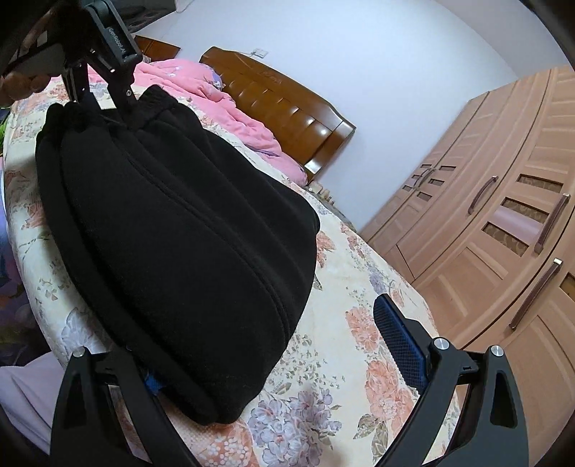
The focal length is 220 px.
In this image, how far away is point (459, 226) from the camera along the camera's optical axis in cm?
66.7

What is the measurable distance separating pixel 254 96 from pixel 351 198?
126.7 centimetres

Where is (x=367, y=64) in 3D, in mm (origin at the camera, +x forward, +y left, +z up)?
(1468, -697, 1572)

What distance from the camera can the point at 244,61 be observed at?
1631mm

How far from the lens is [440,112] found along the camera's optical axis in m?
1.416

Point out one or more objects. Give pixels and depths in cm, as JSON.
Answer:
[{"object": "floral bedspread", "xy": [359, 359], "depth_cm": 21.5}]

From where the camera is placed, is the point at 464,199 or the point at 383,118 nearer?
the point at 464,199

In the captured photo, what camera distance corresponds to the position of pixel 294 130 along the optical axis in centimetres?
167.0

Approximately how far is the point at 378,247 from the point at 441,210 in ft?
1.672

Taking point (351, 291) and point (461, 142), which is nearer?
point (351, 291)

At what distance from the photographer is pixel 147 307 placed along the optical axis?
0.260 ft

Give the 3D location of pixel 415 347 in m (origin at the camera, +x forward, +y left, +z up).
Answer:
(0.069, -0.049, -0.043)

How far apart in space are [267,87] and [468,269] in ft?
6.485

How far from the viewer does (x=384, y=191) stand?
5.868 feet

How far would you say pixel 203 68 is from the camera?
4.482ft

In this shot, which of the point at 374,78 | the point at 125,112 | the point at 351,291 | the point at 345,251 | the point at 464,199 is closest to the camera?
the point at 125,112

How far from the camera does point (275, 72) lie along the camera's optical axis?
1.624 meters
